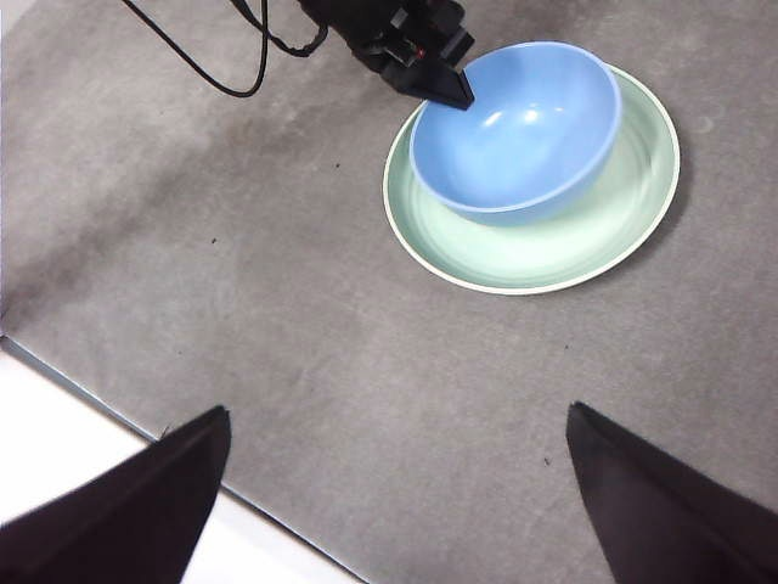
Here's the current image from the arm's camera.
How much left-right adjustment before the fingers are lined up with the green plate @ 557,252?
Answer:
Right 10.7 cm.
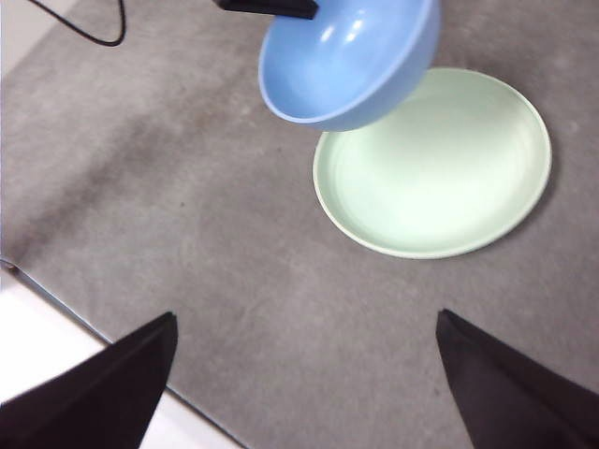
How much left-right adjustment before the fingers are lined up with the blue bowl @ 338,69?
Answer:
Right 2.5 cm.
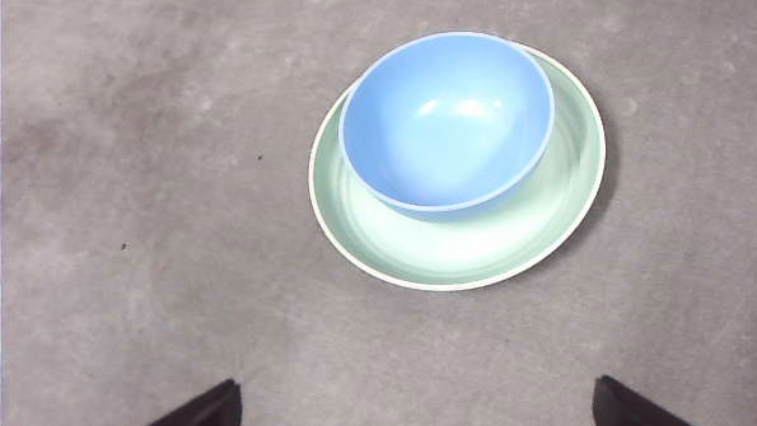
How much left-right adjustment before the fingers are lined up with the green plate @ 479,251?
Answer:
Right 4.0 cm.
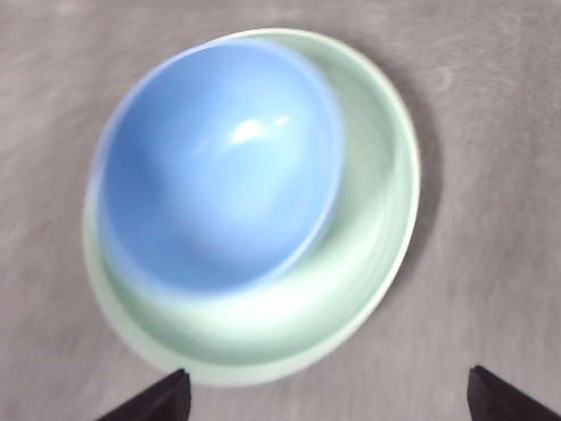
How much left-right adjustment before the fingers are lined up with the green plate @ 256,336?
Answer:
Left 4.1 cm.
